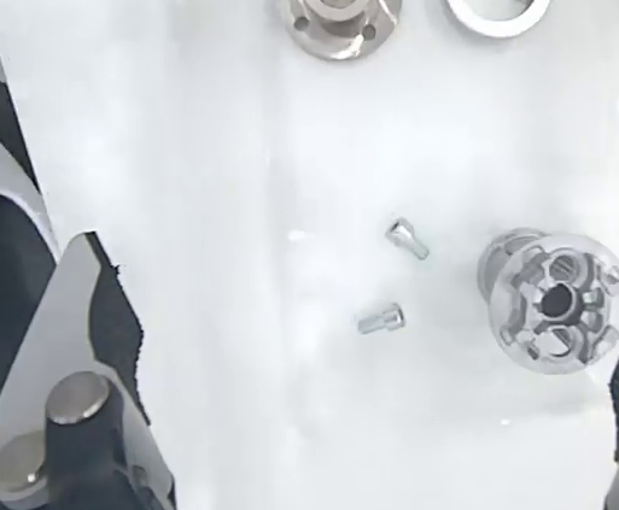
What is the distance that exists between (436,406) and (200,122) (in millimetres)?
185

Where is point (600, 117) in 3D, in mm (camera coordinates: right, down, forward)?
(141, -64, 261)

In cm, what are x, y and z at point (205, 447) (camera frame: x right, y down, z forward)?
(-5.1, 9.8, 32.4)

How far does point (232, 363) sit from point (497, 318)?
0.452ft

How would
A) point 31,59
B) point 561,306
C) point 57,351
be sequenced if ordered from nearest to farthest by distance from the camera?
point 57,351, point 561,306, point 31,59

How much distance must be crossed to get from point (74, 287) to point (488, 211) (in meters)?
0.213

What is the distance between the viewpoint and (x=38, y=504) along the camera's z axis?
93 mm

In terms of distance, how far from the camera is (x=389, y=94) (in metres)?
0.270

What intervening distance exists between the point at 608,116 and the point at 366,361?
173 mm

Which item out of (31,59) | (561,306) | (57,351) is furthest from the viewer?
(31,59)

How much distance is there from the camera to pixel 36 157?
29.5 cm

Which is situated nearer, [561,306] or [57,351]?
[57,351]

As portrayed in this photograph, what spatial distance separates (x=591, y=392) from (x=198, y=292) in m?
0.209

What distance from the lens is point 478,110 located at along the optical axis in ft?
0.878

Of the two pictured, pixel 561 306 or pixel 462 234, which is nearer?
pixel 561 306

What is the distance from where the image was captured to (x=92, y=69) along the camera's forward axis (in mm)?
282

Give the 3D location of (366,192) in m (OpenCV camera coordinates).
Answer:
(0.026, -0.028, 0.284)

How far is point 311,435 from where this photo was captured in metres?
0.317

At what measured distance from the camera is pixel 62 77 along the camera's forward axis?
28.4 centimetres

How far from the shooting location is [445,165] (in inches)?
10.88

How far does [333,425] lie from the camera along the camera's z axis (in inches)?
12.39

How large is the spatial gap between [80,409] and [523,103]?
0.779 ft

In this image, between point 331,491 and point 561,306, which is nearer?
point 561,306
